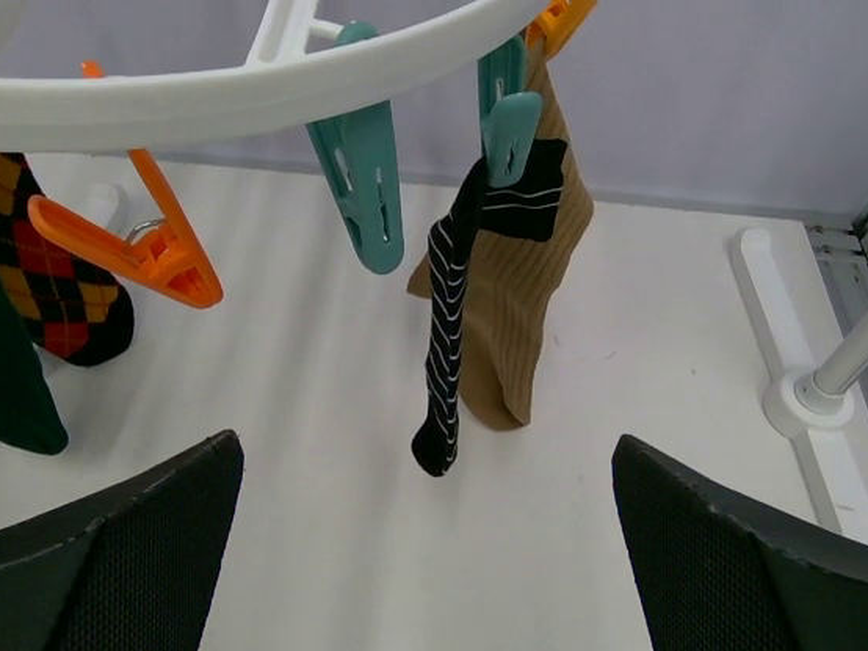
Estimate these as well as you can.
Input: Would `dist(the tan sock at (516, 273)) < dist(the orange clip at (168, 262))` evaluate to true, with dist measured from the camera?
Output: no
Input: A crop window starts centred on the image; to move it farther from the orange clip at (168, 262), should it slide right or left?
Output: right
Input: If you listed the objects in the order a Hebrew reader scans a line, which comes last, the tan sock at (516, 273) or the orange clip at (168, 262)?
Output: the orange clip
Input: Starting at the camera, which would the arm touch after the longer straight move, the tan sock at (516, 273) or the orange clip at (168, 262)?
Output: the tan sock
